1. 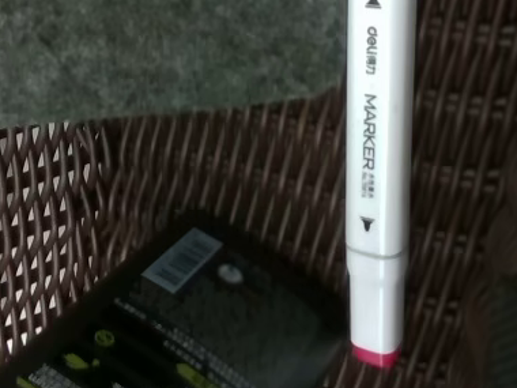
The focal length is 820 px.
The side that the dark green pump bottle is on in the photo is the left.
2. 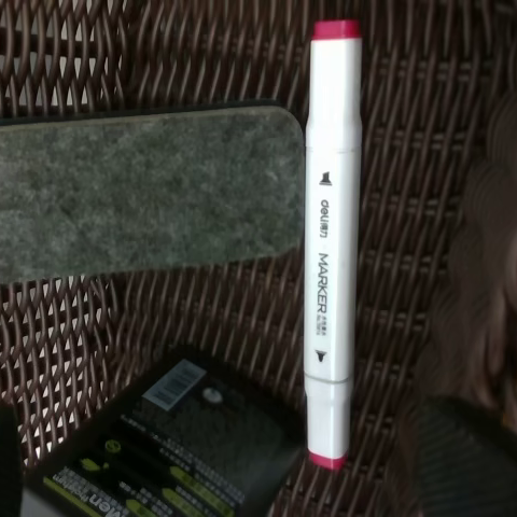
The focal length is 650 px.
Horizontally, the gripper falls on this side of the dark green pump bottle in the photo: right
